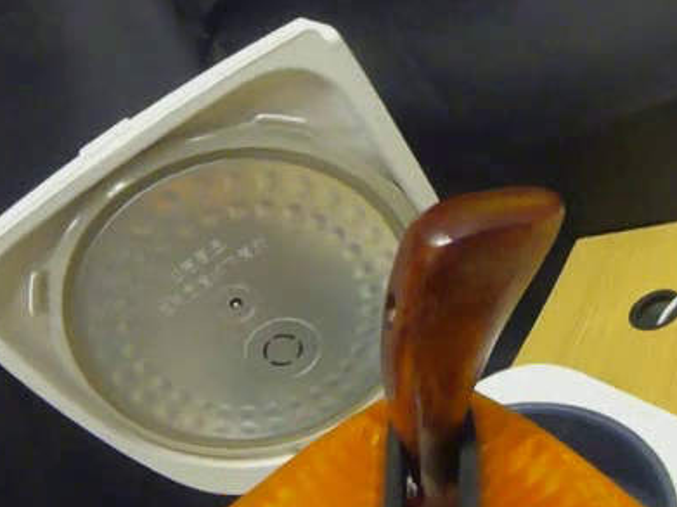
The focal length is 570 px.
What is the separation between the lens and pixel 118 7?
27.05 inches

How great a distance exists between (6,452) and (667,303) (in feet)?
3.142

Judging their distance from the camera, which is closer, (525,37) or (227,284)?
(227,284)

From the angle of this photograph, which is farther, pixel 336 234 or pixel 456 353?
pixel 336 234

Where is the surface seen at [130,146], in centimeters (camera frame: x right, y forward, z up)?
(-8.4, 20.9, 4.5)

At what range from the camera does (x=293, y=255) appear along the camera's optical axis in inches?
10.05

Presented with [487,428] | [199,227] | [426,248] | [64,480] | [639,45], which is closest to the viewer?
[426,248]

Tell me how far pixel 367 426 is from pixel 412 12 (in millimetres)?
534

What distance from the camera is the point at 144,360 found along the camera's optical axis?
0.245 meters

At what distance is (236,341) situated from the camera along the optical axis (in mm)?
259

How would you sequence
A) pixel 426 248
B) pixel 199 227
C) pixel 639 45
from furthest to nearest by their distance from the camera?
pixel 639 45 → pixel 199 227 → pixel 426 248

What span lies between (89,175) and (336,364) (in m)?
0.156

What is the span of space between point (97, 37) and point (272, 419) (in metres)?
0.688

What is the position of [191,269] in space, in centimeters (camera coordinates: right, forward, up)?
(-6.5, 24.1, -0.9)

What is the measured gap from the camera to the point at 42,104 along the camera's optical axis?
0.711 meters

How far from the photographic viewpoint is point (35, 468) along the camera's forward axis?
0.762m

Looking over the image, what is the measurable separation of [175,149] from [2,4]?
0.713 meters

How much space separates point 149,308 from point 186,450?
92 millimetres

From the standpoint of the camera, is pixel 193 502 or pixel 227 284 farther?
pixel 193 502

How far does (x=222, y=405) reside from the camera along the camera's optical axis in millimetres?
267

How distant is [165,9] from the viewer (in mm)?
693

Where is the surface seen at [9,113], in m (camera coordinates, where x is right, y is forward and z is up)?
(-0.493, 0.697, 0.203)

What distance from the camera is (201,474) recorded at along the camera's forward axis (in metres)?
0.272
